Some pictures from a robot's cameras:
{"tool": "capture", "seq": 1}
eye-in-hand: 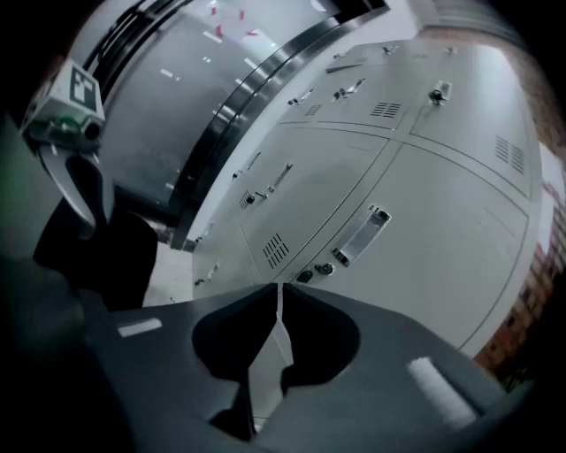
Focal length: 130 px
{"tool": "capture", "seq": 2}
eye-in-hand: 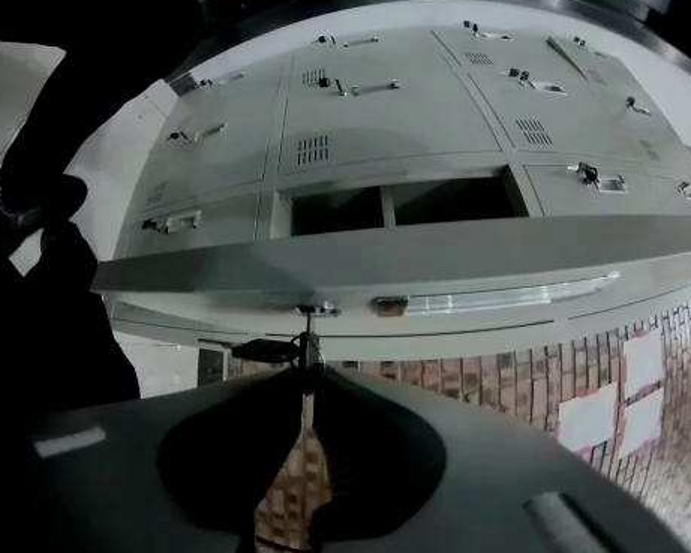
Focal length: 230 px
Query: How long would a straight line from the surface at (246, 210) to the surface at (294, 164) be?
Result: 12 cm
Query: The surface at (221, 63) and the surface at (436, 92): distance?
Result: 71 cm
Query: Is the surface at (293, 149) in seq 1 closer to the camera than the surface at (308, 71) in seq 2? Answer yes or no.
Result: yes
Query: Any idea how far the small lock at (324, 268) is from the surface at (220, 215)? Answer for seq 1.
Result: 57 cm
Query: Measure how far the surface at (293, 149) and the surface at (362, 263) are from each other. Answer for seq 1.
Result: 38 cm
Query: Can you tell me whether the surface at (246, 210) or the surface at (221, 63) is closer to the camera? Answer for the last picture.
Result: the surface at (246, 210)
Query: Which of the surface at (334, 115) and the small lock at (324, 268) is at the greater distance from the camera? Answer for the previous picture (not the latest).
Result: the surface at (334, 115)
